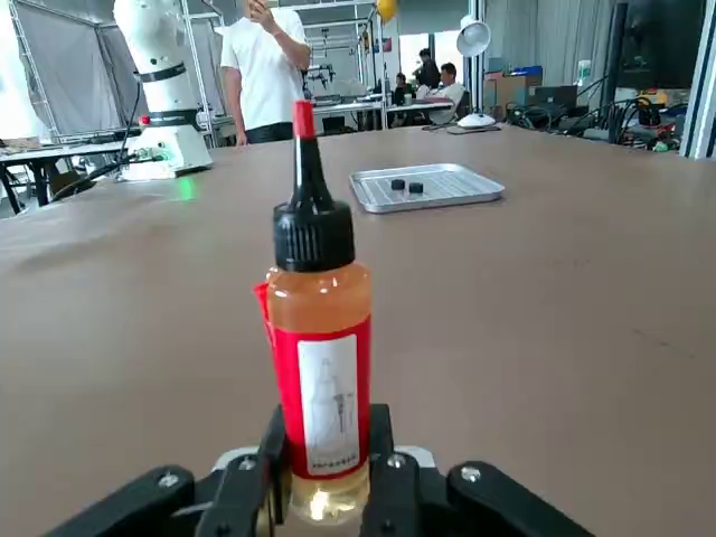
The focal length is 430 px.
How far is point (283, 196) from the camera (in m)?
0.73
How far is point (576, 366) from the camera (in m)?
0.24
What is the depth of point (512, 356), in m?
0.25
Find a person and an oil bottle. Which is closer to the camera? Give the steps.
Person: at (265, 67), depth ~ 226.8 cm
Oil bottle: at (319, 358), depth ~ 11.6 cm
Depths: 11.6 < 226.8
Closer: oil bottle
